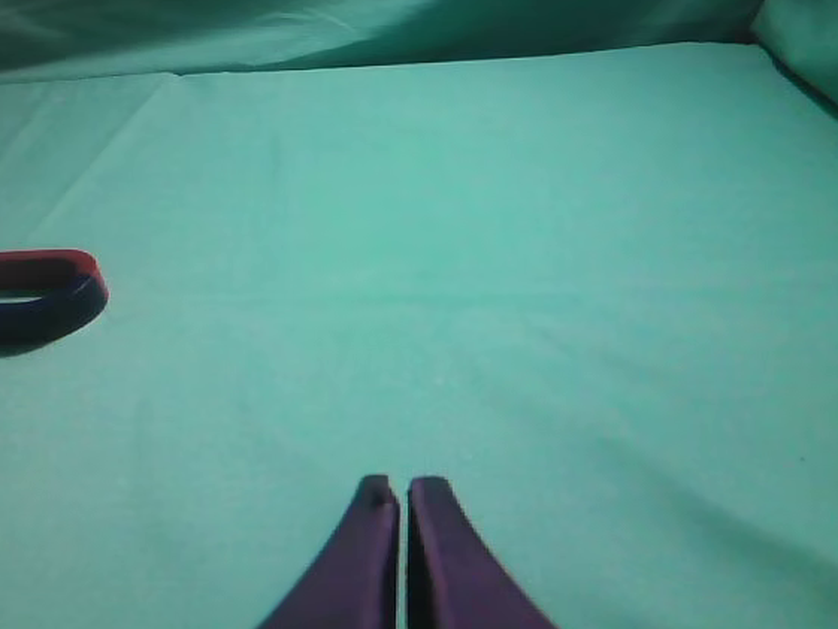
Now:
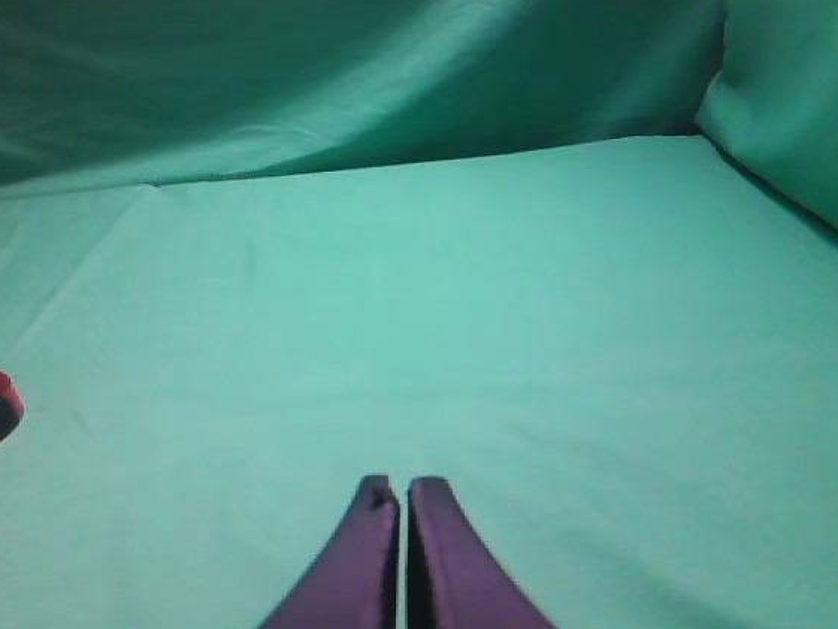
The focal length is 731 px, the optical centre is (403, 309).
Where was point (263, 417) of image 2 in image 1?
[287, 312]
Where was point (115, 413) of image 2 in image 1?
[139, 300]
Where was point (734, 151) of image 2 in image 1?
[792, 63]
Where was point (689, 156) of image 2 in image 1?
[742, 65]
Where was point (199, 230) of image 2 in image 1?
[223, 122]
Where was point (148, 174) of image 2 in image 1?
[171, 61]
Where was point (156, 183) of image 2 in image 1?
[178, 71]
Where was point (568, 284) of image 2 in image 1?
[605, 194]
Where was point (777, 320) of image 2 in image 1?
[823, 239]
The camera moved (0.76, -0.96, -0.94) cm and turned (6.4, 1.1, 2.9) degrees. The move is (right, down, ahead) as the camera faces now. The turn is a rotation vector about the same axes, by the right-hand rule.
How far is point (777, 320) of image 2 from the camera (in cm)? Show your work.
In image 1: (823, 239)
Lens distortion: small
With the camera's turn undone = (823, 239) rotated by (-6.4, -1.1, -2.9) degrees = (800, 301)
Disparity in x = 800 − 777 = 23 px
Pixels from centre = 800 − 403 = 397 px
Depth = (focal length × move right − pixels from centre × move ahead) ÷ disparity = (731 × 0.76 − 397 × (-0.94)) ÷ 23 = (555.56 − (-373.18)) ÷ 23 = 928.74 ÷ 23 = 40.4 cm
